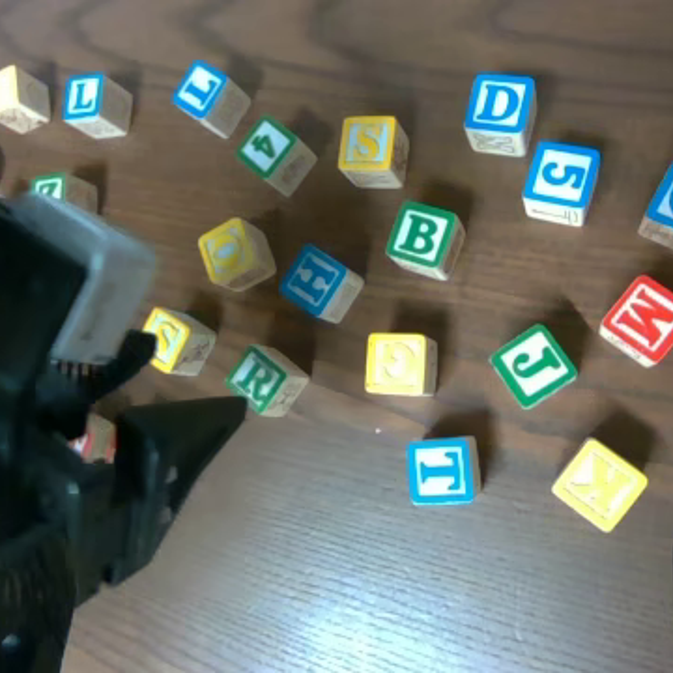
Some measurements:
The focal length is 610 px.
Query: How about the green cube located at (537, 371), does it exceed 7 cm across?
Result: no
Query: How wide does the hand have to open to take the blue cube located at (442, 458) (centimetres)? A rough figure will do.
Result: 3 cm
